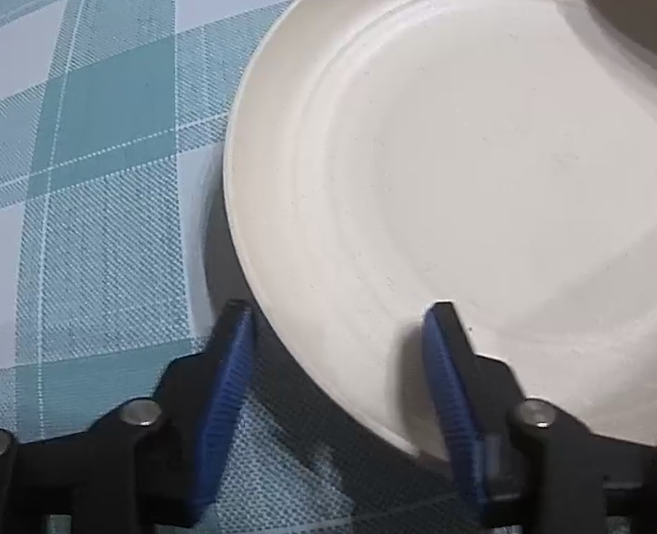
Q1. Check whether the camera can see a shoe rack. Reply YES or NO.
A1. NO

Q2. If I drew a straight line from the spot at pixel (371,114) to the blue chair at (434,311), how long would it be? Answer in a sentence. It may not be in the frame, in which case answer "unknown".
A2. unknown

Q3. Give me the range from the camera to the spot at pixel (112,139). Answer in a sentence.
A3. Looking through the camera, the spot at pixel (112,139) is about 8.8 in away.

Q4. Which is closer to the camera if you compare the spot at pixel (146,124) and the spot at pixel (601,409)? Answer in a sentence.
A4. Of the two, the spot at pixel (146,124) and the spot at pixel (601,409), the one nearest the camera is the spot at pixel (601,409).

